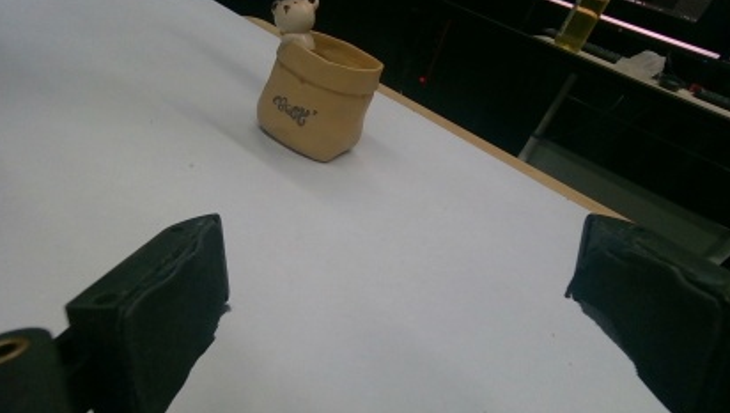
So is point 387,23 further from the camera than 100 centimeters, would you say? Return a boolean.
=> true
between point 108,89 and point 224,27 which is further from camera
=> point 224,27
camera to point 169,48 distance pls
=> 39.3 centimeters
How far apart, point to point, are point 438,165 and point 190,229?
=> 30.8 centimeters
